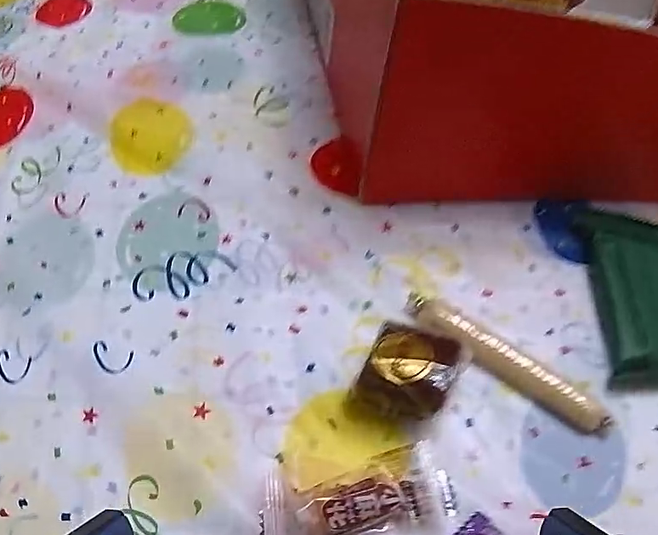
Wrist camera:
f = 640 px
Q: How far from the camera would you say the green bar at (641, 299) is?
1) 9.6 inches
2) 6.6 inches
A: 1
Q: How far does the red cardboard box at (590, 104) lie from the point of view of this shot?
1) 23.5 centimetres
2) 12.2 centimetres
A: 1
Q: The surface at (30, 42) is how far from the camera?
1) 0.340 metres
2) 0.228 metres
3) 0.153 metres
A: 1
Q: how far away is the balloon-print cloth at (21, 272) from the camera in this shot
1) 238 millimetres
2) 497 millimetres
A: 1
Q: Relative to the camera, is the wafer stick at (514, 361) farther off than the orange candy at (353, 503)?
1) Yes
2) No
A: 1
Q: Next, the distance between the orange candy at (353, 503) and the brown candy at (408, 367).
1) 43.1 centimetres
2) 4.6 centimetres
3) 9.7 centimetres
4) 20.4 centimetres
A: 2
